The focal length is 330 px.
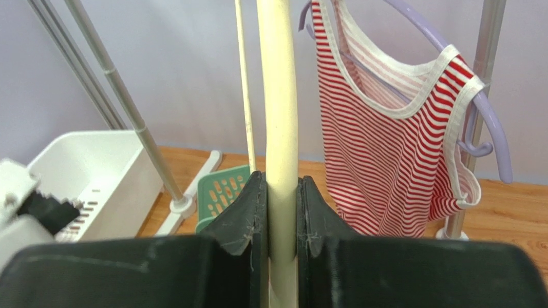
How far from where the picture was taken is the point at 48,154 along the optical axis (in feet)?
2.681

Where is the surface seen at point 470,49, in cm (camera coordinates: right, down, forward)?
(34.0, -18.0, 55.2)

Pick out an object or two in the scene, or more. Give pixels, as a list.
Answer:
- purple hanger (421, 23)

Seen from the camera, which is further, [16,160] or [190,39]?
[16,160]

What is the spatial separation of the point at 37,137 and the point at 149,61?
13.22 inches

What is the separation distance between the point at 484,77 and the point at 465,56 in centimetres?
22.9

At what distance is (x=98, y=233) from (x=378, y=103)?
1.840 ft

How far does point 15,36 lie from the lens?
75.8 centimetres

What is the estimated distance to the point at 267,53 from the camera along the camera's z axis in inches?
4.78

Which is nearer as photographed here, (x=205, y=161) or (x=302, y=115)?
(x=302, y=115)

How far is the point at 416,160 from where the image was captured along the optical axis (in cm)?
35.5

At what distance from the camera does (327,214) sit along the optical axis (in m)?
0.098

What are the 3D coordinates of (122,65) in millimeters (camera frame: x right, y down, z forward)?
(-389, -227, 856)

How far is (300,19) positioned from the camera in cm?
60.9

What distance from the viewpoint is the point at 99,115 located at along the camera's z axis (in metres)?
0.990

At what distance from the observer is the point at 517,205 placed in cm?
65.0

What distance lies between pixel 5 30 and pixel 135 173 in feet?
1.407

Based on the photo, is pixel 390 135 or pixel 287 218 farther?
pixel 390 135
